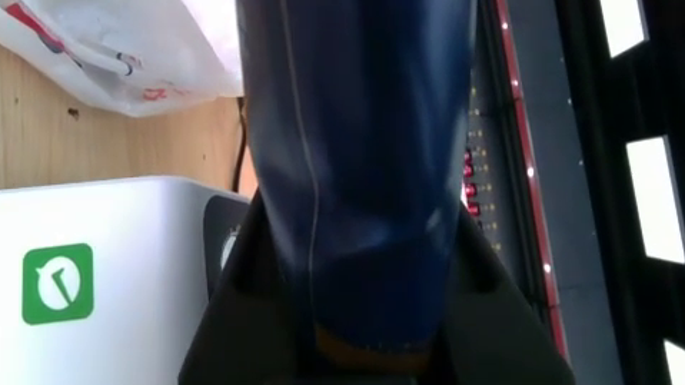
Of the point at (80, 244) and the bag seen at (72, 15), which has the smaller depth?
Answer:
the point at (80, 244)
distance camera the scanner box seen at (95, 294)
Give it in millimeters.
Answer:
approx. 113 mm
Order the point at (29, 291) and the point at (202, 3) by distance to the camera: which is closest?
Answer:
the point at (29, 291)
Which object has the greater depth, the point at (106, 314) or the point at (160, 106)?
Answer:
the point at (160, 106)
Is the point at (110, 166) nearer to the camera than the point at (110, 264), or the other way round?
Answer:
the point at (110, 264)
